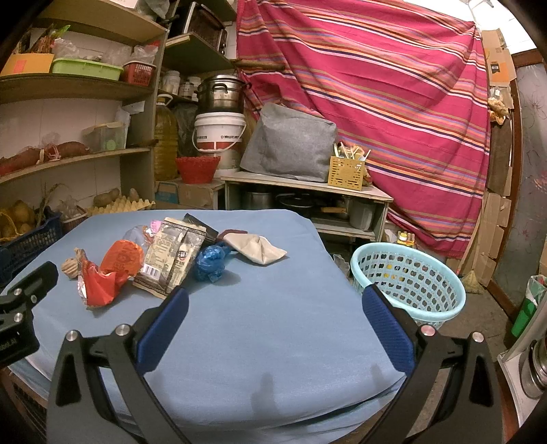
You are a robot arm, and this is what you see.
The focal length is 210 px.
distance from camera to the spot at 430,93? Looks like 833 mm.
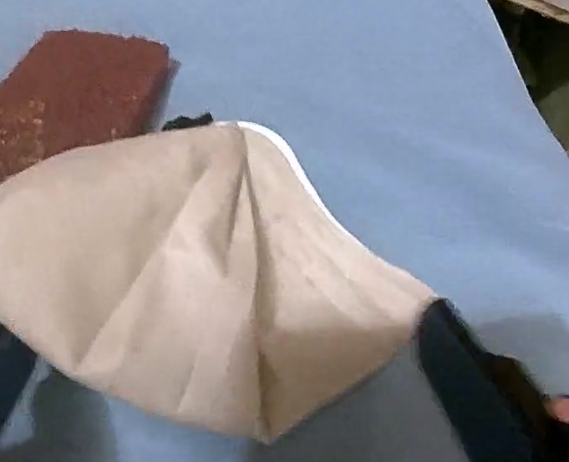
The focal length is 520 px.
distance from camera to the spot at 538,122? Looks like 201 mm.
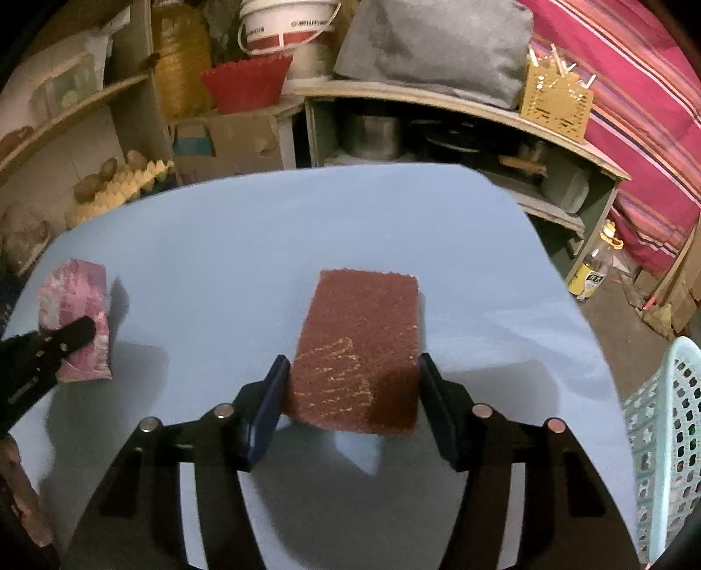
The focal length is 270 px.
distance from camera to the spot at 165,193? Looks like 265 mm.
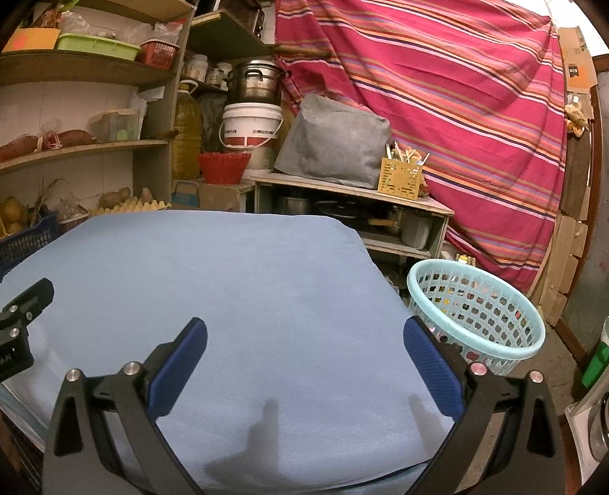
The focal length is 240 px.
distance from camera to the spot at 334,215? Looks like 922 mm.
